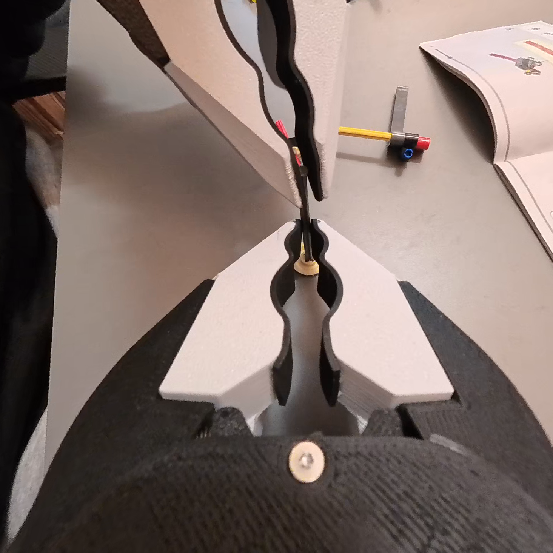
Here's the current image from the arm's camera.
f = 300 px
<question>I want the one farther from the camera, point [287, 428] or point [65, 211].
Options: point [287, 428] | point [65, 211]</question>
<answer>point [65, 211]</answer>
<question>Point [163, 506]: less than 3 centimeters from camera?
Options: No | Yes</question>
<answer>No</answer>
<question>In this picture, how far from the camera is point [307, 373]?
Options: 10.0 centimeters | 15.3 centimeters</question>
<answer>15.3 centimeters</answer>
